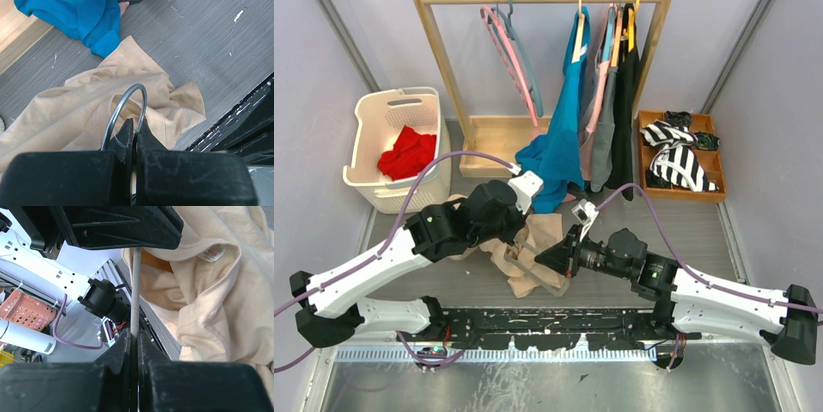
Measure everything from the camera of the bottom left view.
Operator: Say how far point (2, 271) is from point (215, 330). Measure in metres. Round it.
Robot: 0.71
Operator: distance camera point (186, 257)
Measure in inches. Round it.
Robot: 7
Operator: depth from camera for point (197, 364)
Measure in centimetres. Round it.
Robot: 3
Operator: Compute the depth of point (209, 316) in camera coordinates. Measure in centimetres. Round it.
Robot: 18
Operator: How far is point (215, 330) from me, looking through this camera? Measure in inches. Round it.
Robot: 7
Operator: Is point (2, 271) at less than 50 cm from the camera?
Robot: No
